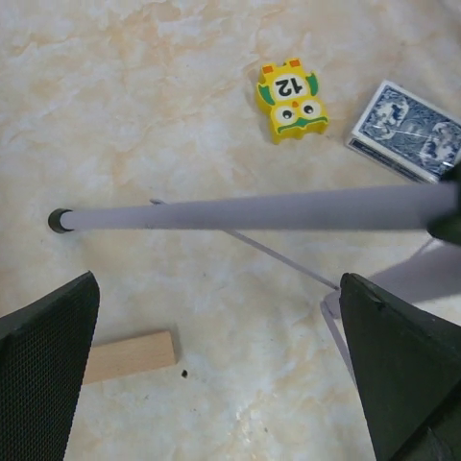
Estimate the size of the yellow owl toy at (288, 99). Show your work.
Real span ~ 6.6 cm
Edges: (279, 66), (300, 137)
Apparent span = sqrt((300 - 279)**2 + (137 - 66)**2) = 74 px
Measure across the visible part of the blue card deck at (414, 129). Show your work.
Real span ~ 6.5 cm
Edges: (394, 169), (429, 103)
Apparent span = sqrt((429 - 394)**2 + (169 - 103)**2) = 75 px
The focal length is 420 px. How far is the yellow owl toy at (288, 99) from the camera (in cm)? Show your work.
Depth = focal length * real span / apparent span = 420 * 6.6 / 74 = 37.5 cm
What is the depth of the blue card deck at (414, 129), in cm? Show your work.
Depth = focal length * real span / apparent span = 420 * 6.5 / 75 = 36.4 cm
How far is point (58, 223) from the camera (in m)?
0.335
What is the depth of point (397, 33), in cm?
39.6
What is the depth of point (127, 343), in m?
0.309
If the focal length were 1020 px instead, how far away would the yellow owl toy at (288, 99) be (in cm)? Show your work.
Depth = focal length * real span / apparent span = 1020 * 6.6 / 74 = 91.0 cm
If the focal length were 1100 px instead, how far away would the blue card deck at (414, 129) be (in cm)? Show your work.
Depth = focal length * real span / apparent span = 1100 * 6.5 / 75 = 95.3 cm
